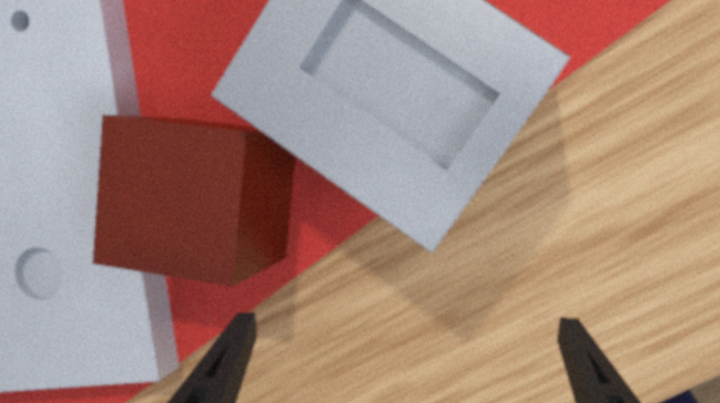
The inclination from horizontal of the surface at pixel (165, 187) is 0°.
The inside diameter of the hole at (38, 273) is 2.0 centimetres.
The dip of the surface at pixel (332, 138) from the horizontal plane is 0°.
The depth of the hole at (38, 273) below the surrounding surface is 0.4 centimetres.
